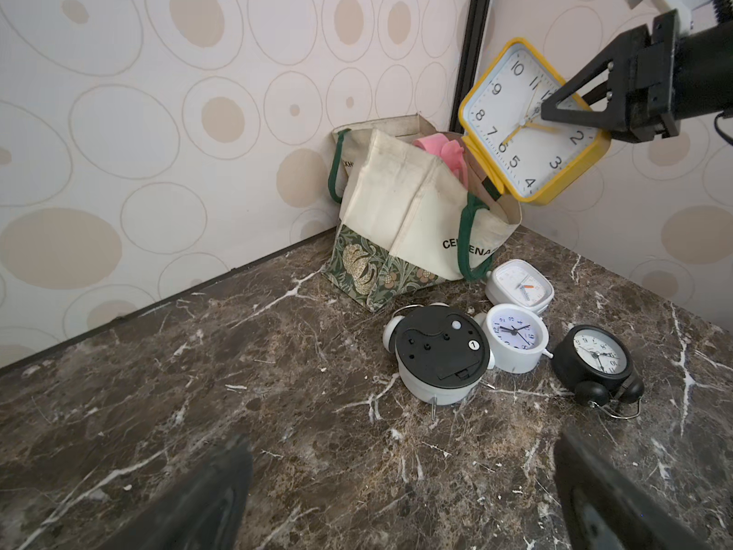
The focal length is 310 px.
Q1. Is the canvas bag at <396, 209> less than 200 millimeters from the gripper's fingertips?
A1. no

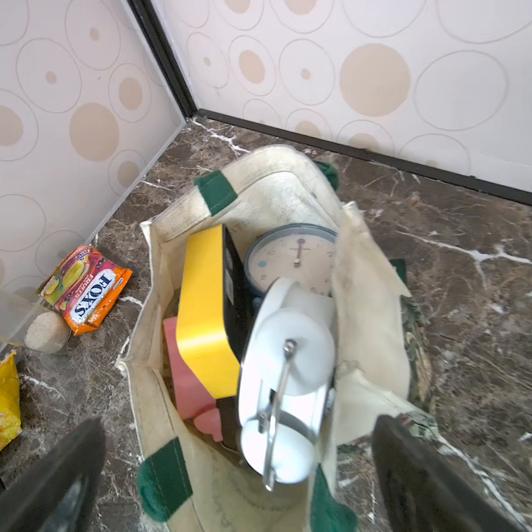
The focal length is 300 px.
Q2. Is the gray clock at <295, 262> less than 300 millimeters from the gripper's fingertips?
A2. yes

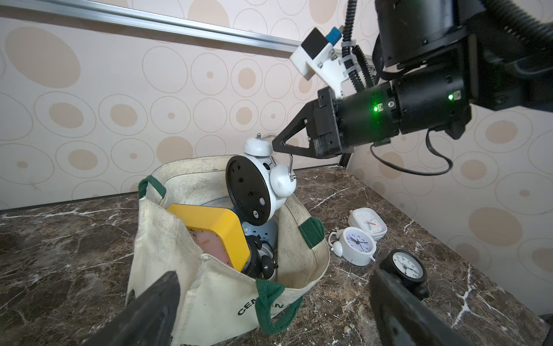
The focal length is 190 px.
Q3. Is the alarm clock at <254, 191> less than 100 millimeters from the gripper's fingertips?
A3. no

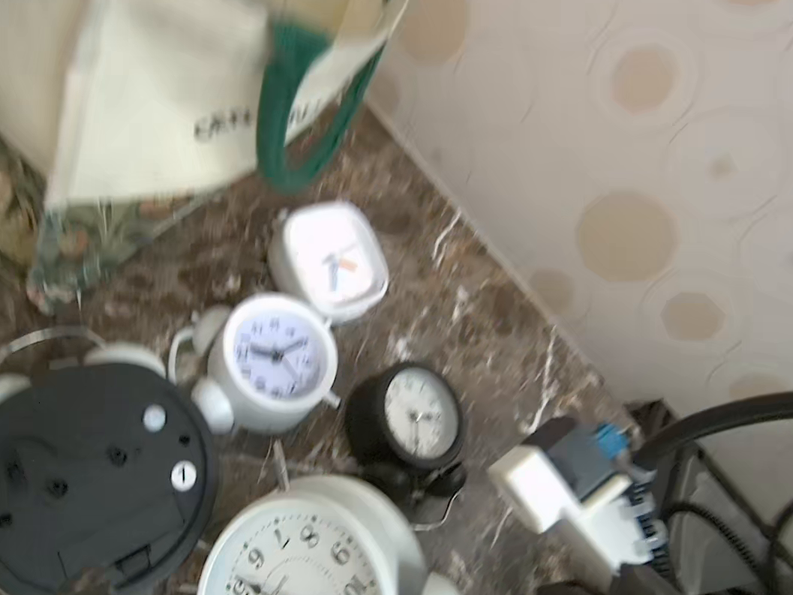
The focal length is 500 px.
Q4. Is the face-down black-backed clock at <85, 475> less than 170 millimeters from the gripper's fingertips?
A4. no

